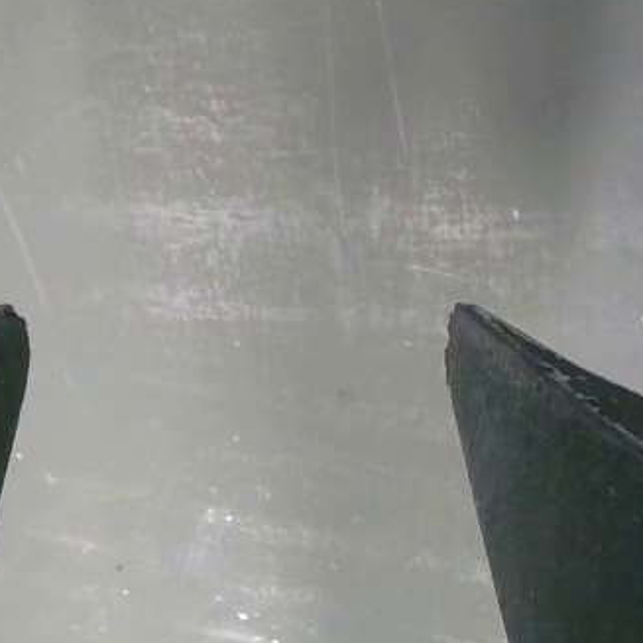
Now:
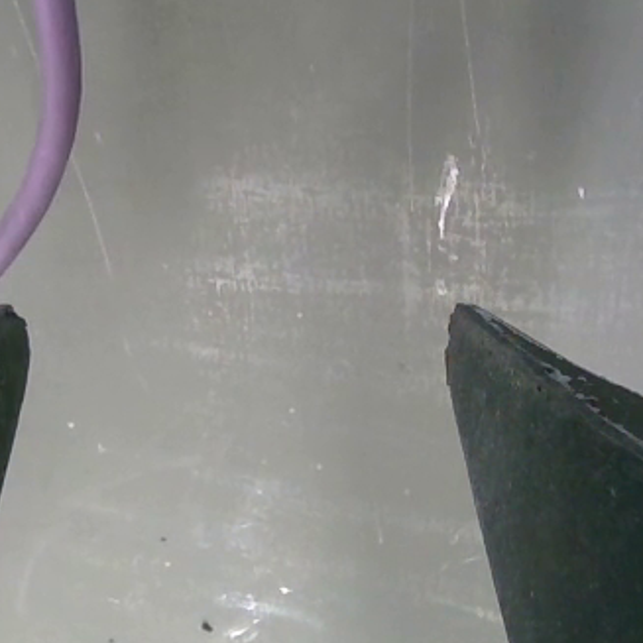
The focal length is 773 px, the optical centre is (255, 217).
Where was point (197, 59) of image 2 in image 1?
[113, 82]
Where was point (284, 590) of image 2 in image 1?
[242, 616]
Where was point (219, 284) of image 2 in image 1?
[154, 312]
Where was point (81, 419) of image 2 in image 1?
[28, 450]
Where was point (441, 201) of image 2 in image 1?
[372, 225]
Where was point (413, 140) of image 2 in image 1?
[340, 162]
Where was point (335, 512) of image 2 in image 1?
[287, 539]
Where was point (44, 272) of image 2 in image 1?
out of view
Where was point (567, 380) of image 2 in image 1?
on the gripper
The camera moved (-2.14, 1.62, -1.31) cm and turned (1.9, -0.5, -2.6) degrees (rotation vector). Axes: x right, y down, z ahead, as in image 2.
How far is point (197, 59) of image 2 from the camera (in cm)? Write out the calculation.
In image 1: (113, 82)
Lens distortion: small
With the camera's turn undone = (113, 82) rotated by (-1.9, 0.5, 2.6) degrees = (126, 102)
Shift in x = 126 - 197 = -71 px
Pixels from centre = 126 - 255 = -129 px
Depth = (focal length * move right - pixels from centre * move ahead) / shift = (773 * (-2.14) - (-129) * (-1.31)) / (-71) = (-1654.22 - 168.99) / (-71) = -1823.21 / (-71) = 25.7 cm
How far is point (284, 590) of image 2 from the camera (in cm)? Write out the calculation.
In image 1: (242, 616)
Lens distortion: small
With the camera's turn undone = (242, 616) rotated by (-1.9, 0.5, 2.6) degrees = (230, 648)
Shift in y = 648 - 590 = 58 px
Pixels from centre = 648 - 217 = 431 px
Depth = (focal length * move down - pixels from centre * move ahead) / shift = (773 * 1.62 - 431 * (-1.31)) / 58 = (1252.26 - (-564.61)) / 58 = 1816.87 / 58 = 31.3 cm
